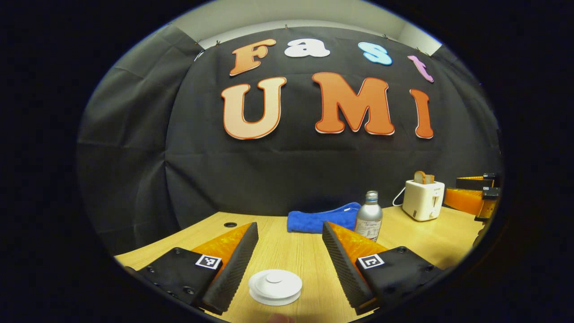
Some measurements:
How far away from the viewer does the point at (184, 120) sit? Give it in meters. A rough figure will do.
0.58 meters.
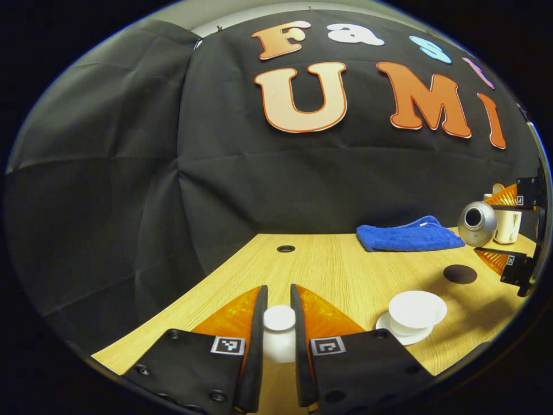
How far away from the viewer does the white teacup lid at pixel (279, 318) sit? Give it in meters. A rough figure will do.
0.09 meters.
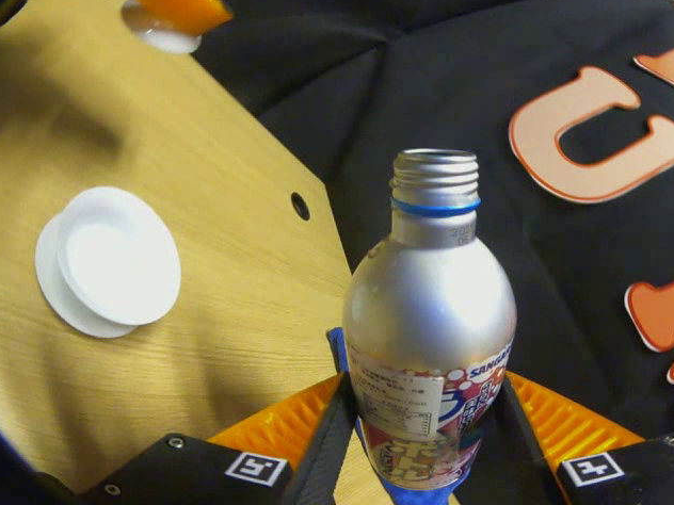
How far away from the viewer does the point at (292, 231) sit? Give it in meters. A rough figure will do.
0.51 meters.
